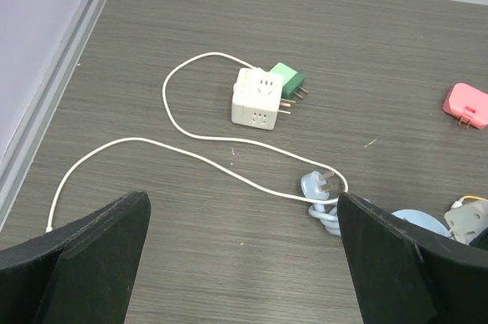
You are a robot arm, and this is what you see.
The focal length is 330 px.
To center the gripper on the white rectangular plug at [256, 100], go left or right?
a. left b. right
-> b. right
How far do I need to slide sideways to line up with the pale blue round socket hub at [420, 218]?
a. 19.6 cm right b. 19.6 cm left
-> a. 19.6 cm right
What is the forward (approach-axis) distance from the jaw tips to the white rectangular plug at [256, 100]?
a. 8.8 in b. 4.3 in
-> a. 8.8 in
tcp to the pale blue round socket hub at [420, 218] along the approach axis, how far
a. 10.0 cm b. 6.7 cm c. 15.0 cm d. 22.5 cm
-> a. 10.0 cm
